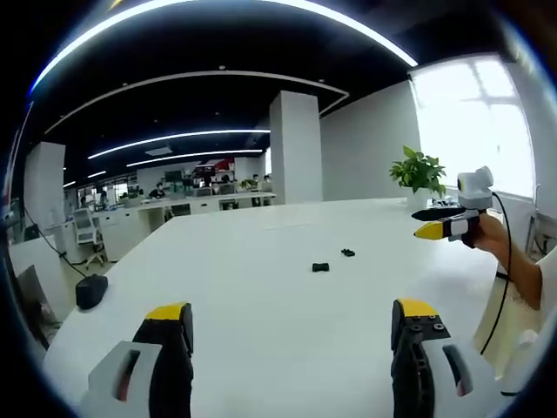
Looking at this photo, would you say the point at (277, 151) is nearer to the camera than the point at (263, 121)?
Yes.

Along the viewing direction, how far away is the point at (361, 147)?
305 centimetres.

The point at (181, 248) — depth?
41 centimetres.

Which is nearest the camera out of the point at (252, 325) and the point at (372, 346)?
The point at (372, 346).

How far into the scene is the point at (152, 152), counting from the camera?
438 centimetres.

